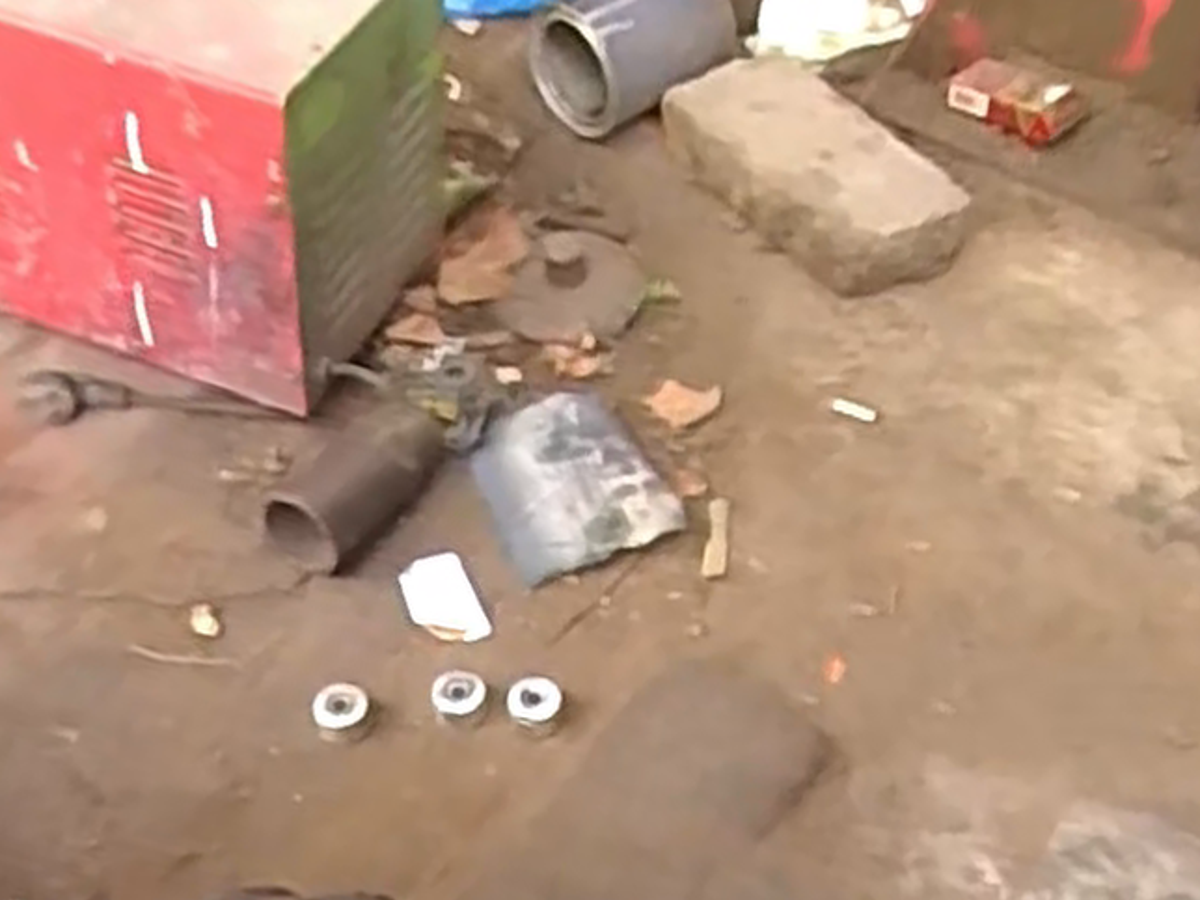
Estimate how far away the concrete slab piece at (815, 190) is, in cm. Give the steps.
Endpoints: (685, 82), (941, 272)
Physical span ≈ 24.4 cm
Apparent span = √((941 − 685)² + (272 − 82)²) = 319 px
Focal length ≈ 1480 px
Depth = focal length × physical span / apparent span = 1480 × 24.4 / 319 = 113.2 cm
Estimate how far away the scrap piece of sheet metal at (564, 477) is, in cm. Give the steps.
Endpoints: (502, 548), (665, 480)
Physical span ≈ 11.7 cm
Apparent span = √((665 − 502)² + (548 − 480)²) = 177 px
Depth = focal length × physical span / apparent span = 1480 × 11.7 / 177 = 97.8 cm
